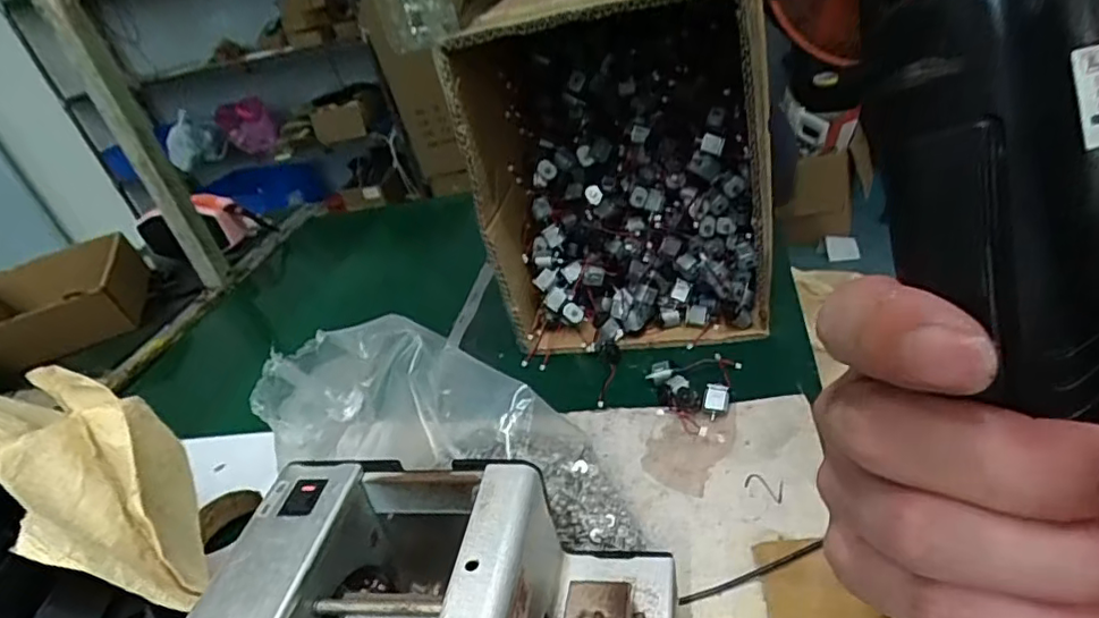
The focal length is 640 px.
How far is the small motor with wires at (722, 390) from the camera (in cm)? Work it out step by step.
Edge pixels: (731, 360), (711, 419)
Real size ≈ 5.0 cm
Apparent size = sqrt((731 - 711)^2 + (419 - 360)^2) = 62 px
Depth = focal length * real size / apparent size = 640 * 5.0 / 62 = 51.6 cm
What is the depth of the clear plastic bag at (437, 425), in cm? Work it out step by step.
Edge pixels: (248, 399), (626, 501)
Real size ≈ 22.2 cm
Apparent size = sqrt((626 - 248)^2 + (501 - 399)^2) = 392 px
Depth = focal length * real size / apparent size = 640 * 22.2 / 392 = 36.2 cm
